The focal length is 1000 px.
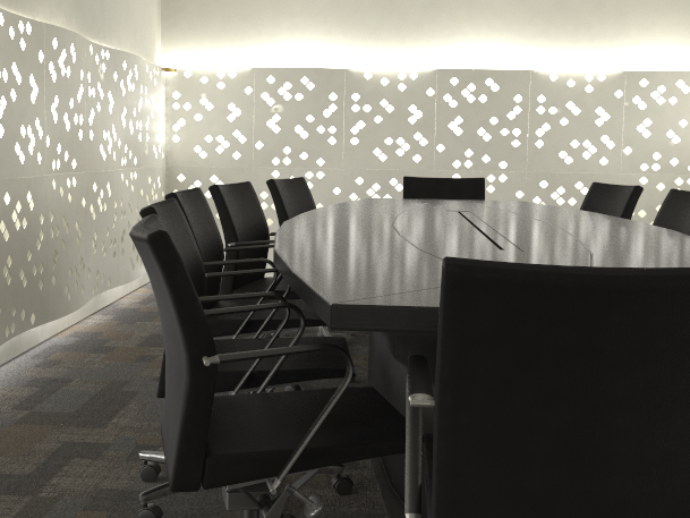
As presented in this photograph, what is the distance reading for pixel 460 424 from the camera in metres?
1.38

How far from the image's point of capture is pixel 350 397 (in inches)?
80.7

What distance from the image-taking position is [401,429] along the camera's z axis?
1841mm

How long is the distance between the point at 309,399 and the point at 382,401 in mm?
146

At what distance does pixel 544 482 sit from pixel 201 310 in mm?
626

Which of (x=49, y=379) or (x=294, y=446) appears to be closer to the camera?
(x=294, y=446)

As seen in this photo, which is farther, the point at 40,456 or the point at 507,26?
the point at 507,26

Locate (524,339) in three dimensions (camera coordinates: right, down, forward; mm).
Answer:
(232, 105, 1323)

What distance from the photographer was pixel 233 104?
6762 millimetres

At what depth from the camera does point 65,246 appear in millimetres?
4597

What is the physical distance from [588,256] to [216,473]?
1064 millimetres

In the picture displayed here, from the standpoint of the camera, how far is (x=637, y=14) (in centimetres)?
660

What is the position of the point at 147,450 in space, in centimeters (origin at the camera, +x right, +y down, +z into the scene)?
(-58, 56, 293)

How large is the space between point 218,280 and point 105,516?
1120mm

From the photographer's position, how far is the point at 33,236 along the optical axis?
4161 millimetres

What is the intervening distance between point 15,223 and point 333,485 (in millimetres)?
1988

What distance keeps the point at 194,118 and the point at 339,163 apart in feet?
3.32

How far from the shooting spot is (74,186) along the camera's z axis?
16.1ft

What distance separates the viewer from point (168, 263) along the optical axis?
1.64 meters

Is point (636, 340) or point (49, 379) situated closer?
point (636, 340)

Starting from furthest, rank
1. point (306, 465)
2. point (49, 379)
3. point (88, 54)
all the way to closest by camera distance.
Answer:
1. point (88, 54)
2. point (49, 379)
3. point (306, 465)

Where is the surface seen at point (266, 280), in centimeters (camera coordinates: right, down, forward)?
(-30, 8, 389)

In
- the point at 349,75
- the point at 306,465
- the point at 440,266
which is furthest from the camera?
the point at 349,75
